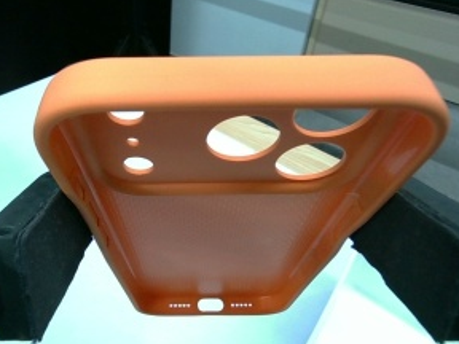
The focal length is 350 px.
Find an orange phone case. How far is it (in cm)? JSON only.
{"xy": [220, 230], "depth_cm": 10.0}
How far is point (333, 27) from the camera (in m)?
1.316
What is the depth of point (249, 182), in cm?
8.4
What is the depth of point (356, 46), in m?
1.299
